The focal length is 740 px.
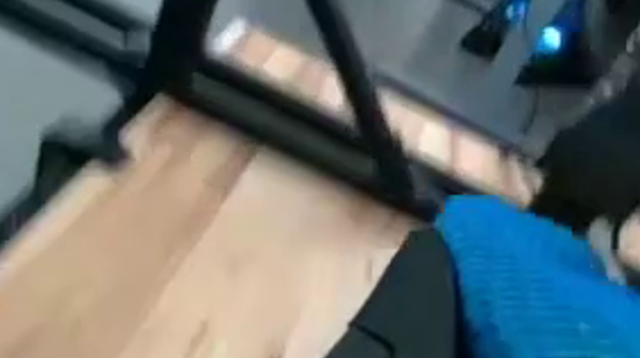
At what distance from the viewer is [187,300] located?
495mm

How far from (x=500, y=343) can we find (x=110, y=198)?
49.4 cm

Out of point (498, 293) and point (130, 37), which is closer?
point (498, 293)

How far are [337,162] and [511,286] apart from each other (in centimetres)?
56.4

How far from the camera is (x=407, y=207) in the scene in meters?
0.645

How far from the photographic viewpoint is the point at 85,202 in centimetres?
52.6

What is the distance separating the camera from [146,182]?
1.845 feet

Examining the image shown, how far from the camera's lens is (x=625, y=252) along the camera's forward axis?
28.32 inches

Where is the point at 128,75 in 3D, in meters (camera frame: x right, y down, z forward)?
(-0.164, -0.090, 0.646)

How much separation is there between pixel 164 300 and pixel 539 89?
240.2 centimetres

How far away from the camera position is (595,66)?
9.098ft

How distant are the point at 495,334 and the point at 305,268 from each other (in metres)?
0.486

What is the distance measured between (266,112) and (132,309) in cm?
24.8

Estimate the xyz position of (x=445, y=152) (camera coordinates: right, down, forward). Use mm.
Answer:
(129, -27, 744)

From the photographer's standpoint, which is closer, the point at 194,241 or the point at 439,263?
the point at 439,263

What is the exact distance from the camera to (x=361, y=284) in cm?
56.6

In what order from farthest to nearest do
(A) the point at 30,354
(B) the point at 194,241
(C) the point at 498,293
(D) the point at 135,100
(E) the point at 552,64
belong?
(E) the point at 552,64, (D) the point at 135,100, (B) the point at 194,241, (A) the point at 30,354, (C) the point at 498,293

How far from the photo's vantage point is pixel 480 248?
0.096 m

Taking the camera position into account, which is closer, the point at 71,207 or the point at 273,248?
the point at 71,207

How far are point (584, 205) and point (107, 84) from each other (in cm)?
41.0

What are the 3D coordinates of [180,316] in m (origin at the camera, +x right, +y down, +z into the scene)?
(-0.088, 0.088, 0.483)

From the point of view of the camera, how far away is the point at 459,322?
0.082 metres

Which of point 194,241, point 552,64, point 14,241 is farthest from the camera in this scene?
point 552,64
